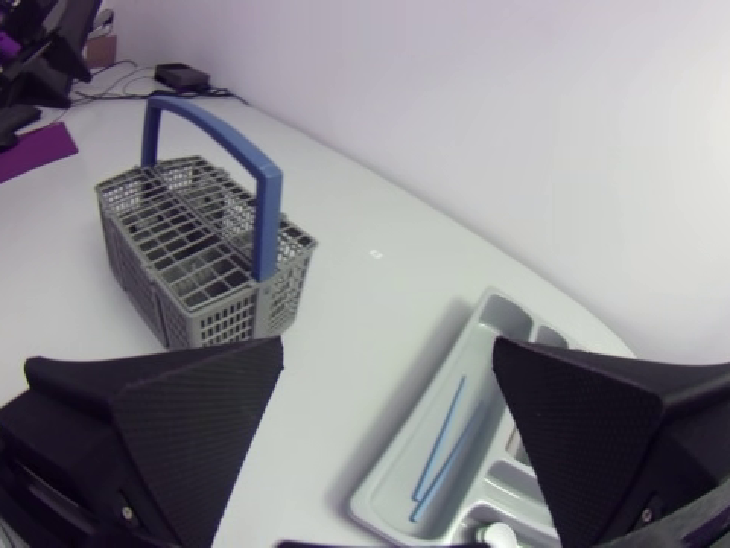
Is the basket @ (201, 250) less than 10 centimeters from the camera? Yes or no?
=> No
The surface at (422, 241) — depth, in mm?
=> Roughly 622 millimeters.
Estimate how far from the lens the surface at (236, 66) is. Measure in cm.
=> It's 91.1 centimeters away.
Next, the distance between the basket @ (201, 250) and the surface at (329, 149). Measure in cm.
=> ~62.8 centimeters
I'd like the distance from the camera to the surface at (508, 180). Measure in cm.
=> Estimated at 64.5 centimeters.
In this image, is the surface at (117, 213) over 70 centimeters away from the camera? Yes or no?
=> No
